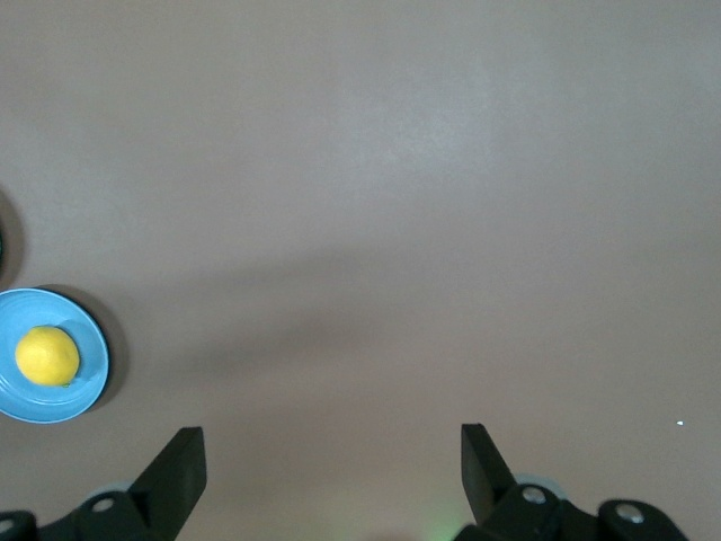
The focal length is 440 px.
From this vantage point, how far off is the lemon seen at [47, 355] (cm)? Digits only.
56.2
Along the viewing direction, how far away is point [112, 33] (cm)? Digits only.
54.7
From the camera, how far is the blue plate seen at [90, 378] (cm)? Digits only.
61.3
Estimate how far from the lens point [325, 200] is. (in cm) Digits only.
58.6
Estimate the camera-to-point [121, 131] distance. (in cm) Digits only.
56.8
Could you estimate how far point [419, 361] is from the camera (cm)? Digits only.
62.9
